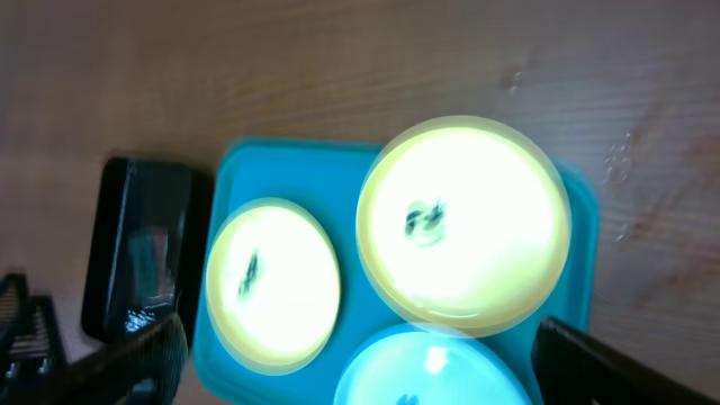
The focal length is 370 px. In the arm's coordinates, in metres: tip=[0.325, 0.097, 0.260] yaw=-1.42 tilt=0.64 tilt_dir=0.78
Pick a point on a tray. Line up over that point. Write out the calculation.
Tray: pixel (294, 169)
Where the gripper would land: (472, 259)
Error right in the image ≈ -0.205 m
Error up in the image ≈ 0.098 m
Image right, in the arm's axes = (cos(yaw), sin(yaw)) = (cos(-1.42), sin(-1.42)) = (0.150, -0.989)
Image up, in the arm's axes = (-sin(yaw), cos(yaw)) = (0.989, 0.150)
Move = error right * image right + error up * image up = -0.205 * (0.150, -0.989) + 0.098 * (0.989, 0.150) = (0.066, 0.217) m
New position = tip + move = (0.325, 0.097) + (0.066, 0.217) = (0.391, 0.314) m
Length of the move = sqrt(0.066^2 + 0.217^2) = 0.227 m
Lined up before moving (within 0.02 m)? 0.227 >= 0.02, so no
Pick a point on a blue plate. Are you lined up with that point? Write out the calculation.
Blue plate: pixel (433, 366)
Where the gripper would land: (472, 259)
Error right in the image ≈ -0.037 m
Error up in the image ≈ -0.102 m
Image right, in the arm's axes = (cos(yaw), sin(yaw)) = (cos(-1.42), sin(-1.42)) = (0.150, -0.989)
Image up, in the arm's axes = (-sin(yaw), cos(yaw)) = (0.989, 0.150)
Move = error right * image right + error up * image up = -0.037 * (0.150, -0.989) + (-0.102) * (0.989, 0.150) = (-0.106, 0.021) m
New position = tip + move = (0.325, 0.097) + (-0.106, 0.021) = (0.219, 0.118) m
Length of the move = sqrt((-0.106)^2 + 0.021^2) = 0.108 m
Lined up (within 0.02 m)? 0.108 >= 0.02, so no
